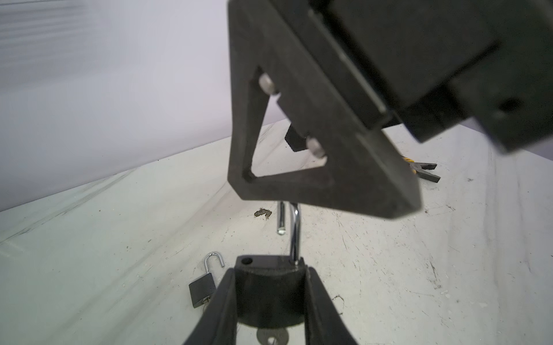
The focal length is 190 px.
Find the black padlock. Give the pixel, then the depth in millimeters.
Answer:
(269, 298), 83 millimeters

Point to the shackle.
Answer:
(294,233)

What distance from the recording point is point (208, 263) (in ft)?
0.971

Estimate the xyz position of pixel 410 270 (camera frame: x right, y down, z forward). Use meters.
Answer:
(0.191, 0.131, 0.268)

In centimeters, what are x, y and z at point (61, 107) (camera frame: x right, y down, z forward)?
(-42.1, -11.7, 38.9)

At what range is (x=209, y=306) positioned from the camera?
0.227 ft

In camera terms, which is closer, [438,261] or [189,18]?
[438,261]

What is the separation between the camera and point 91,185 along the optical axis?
0.442m

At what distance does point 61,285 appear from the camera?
0.287 meters

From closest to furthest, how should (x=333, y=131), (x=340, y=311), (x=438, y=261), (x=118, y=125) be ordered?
(x=333, y=131), (x=340, y=311), (x=438, y=261), (x=118, y=125)

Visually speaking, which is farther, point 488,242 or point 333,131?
point 488,242

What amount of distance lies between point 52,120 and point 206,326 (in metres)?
0.555

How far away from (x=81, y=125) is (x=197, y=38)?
12.05 inches

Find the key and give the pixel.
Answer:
(272,338)

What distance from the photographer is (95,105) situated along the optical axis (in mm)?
409

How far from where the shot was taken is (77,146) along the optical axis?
43.3cm

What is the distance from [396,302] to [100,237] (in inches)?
18.52

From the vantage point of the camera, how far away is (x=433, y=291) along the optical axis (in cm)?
24.8

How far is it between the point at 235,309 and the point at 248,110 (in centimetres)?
8.0

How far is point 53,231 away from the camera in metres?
0.357
